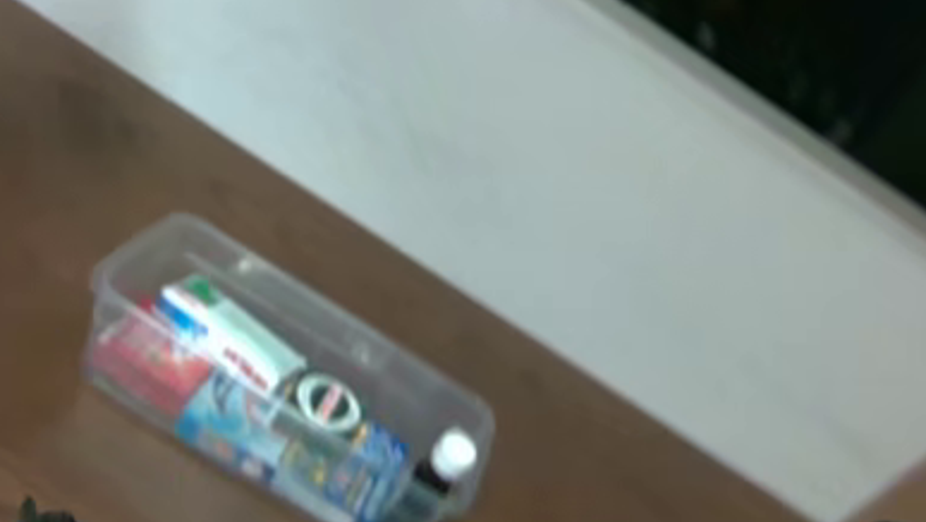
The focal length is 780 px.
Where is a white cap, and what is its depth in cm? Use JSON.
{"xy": [453, 458], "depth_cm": 58.4}
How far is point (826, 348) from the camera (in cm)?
90.9
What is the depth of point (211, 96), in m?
0.92
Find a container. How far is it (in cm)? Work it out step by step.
Pixel: (276, 403)
Edge pixels: (96, 270), (467, 506)
Apparent size = sqrt((467 - 96)^2 + (506 - 270)^2) = 440 px
Real size ≈ 31.9 cm
Distance = focal length * real size / apparent size = 780 * 31.9 / 440 = 56.5 cm
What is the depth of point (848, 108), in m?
0.88
